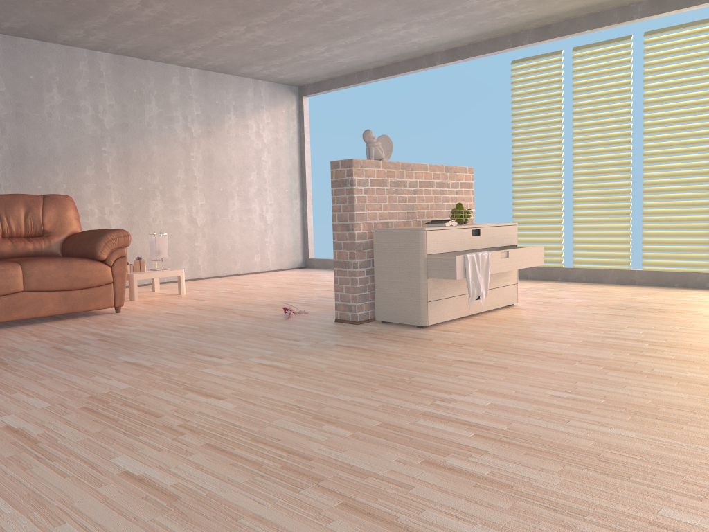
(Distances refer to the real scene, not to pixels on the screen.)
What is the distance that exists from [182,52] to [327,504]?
5978mm

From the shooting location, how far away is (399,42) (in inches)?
250

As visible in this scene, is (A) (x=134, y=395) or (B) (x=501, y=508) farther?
(A) (x=134, y=395)

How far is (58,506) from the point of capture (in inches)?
60.0

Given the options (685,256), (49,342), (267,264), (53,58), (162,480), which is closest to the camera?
(162,480)

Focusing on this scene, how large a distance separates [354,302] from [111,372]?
1586 millimetres

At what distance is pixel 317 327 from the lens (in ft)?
12.8

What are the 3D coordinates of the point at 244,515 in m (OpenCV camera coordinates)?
(-0.26, 0.59, 1.44)

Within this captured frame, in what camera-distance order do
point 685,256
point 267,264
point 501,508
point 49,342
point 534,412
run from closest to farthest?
point 501,508 < point 534,412 < point 49,342 < point 685,256 < point 267,264

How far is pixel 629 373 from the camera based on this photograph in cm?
258

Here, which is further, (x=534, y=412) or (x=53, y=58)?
(x=53, y=58)

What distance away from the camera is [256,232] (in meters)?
7.90

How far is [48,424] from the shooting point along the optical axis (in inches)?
84.5

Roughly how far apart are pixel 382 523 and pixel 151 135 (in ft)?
20.4

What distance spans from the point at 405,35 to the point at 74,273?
3824mm

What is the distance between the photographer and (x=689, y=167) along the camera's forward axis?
519cm

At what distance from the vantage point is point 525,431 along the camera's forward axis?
1.95 meters

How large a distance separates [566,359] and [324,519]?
71.0 inches

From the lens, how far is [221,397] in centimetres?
242

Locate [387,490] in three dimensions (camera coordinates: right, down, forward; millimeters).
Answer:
(83, 568, 1557)

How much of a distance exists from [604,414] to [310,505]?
1124 mm

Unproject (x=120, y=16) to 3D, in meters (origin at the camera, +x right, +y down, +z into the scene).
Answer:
(-2.02, -2.15, 5.30)

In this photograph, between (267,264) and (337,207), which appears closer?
(337,207)
